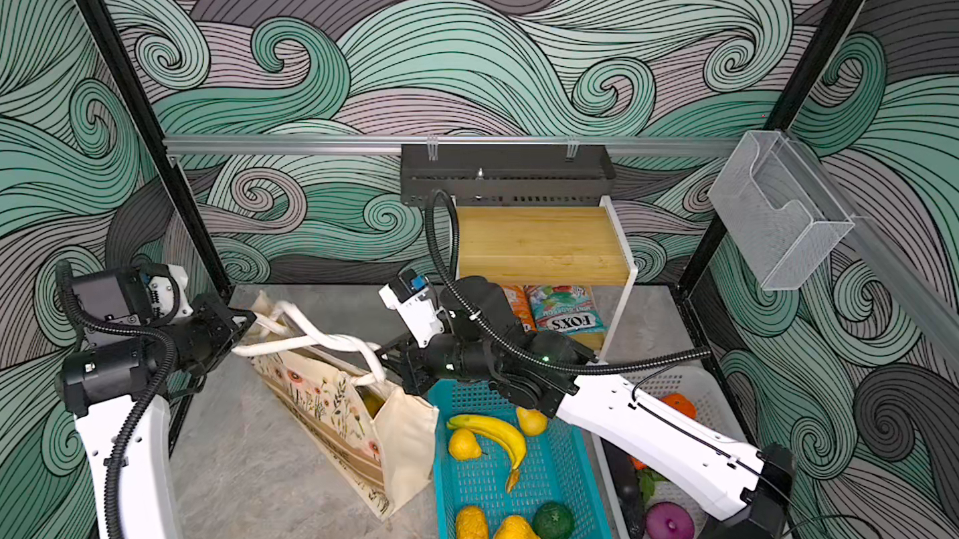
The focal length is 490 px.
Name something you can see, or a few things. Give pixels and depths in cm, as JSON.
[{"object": "small yellow pear", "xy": [463, 443], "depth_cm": 90.9}, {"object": "yellow corn cob", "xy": [472, 533], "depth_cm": 79.9}, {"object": "single yellow banana", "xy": [499, 431], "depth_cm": 91.3}, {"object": "green avocado", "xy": [553, 523], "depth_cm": 80.7}]
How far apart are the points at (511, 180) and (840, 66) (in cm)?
56.2
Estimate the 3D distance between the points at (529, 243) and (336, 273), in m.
0.576
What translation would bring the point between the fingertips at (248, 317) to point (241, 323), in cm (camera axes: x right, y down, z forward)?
0.4, 0.9, -3.4
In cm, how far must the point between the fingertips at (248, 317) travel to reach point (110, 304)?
22.0
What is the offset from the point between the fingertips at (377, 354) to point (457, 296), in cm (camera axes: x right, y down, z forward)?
10.3, -7.0, -19.0
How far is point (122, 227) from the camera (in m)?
0.878
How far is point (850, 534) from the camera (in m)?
0.796
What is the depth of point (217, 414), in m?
0.992
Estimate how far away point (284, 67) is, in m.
0.875
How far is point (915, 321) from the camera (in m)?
0.653
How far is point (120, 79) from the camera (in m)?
0.855
